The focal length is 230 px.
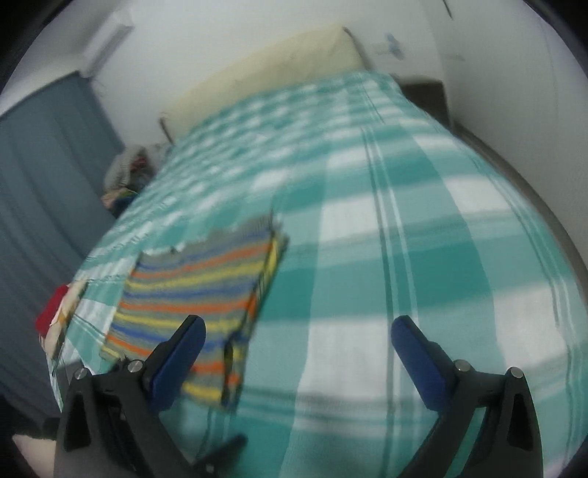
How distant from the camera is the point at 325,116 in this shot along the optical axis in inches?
28.73

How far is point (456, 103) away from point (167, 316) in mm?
1902

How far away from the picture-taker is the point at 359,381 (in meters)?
0.150

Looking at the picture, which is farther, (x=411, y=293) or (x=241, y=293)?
(x=241, y=293)

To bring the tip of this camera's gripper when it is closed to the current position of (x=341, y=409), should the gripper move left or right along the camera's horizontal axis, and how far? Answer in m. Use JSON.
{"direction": "right", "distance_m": 0.033}

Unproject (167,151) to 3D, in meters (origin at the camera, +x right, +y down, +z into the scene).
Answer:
(-1.154, -0.904, 1.628)

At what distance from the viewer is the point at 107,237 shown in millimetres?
997

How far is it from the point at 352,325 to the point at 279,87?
59.68 inches

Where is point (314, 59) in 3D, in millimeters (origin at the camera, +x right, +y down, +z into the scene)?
(111, -1217, 1028)

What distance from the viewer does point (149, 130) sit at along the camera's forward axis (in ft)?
5.476

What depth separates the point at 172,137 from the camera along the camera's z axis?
1.603 m

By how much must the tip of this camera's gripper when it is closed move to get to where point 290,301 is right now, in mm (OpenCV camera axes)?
(-8, 14, 104)

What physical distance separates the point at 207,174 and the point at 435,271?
2.756ft

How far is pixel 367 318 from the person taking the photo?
183 mm

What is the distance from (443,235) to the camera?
193 mm

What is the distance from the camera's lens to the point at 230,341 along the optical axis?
21.8cm

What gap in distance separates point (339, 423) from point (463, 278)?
156 millimetres

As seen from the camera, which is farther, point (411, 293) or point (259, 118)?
point (259, 118)

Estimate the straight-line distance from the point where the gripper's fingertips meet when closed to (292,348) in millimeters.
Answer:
84

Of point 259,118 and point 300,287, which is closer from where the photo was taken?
point 300,287

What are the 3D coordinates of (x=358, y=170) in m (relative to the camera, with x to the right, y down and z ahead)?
(0.099, -0.131, 0.333)

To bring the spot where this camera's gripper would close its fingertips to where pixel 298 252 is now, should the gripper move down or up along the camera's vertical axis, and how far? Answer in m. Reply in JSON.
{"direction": "up", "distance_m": 0.037}

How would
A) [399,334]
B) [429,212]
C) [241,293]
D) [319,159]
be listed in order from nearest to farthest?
1. [399,334]
2. [429,212]
3. [241,293]
4. [319,159]

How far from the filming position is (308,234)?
286mm

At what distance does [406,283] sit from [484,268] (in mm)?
78

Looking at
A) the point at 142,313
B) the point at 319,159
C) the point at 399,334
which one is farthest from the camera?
the point at 319,159

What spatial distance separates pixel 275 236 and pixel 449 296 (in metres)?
0.220
